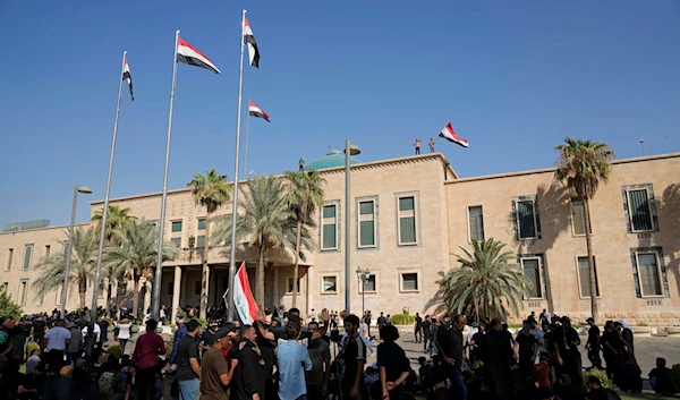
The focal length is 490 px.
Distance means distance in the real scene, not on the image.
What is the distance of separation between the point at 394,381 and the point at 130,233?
3318cm

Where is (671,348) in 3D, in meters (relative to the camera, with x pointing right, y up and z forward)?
(13.79, -6.18, 20.33)

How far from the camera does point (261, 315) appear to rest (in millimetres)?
20391

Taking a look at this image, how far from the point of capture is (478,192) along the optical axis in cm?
3362

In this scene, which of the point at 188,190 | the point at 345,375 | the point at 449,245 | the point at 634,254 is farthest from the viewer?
the point at 188,190

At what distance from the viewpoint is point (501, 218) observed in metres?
32.5

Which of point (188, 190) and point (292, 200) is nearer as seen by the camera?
point (292, 200)

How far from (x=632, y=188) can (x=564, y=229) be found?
4.53 meters

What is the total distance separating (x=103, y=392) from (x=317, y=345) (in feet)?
16.1

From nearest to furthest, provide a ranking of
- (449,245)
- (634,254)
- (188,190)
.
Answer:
(634,254), (449,245), (188,190)

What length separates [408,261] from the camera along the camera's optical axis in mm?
33250

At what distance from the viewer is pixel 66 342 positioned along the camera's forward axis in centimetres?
1148

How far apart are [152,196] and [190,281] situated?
32.2 ft

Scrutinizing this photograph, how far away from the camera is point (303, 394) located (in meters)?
5.86

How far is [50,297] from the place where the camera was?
155 ft

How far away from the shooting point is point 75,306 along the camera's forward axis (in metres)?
46.0

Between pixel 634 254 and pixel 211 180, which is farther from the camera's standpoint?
pixel 211 180

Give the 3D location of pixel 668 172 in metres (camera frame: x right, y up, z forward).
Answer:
(19.42, 1.61, 28.92)

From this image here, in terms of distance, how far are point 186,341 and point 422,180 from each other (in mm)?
28621

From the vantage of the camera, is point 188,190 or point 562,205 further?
point 188,190

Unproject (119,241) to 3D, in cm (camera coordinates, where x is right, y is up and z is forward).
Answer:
(-1718, -327, 3809)

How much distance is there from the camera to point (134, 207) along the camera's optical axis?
1821 inches

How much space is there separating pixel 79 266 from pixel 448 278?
27.3 metres
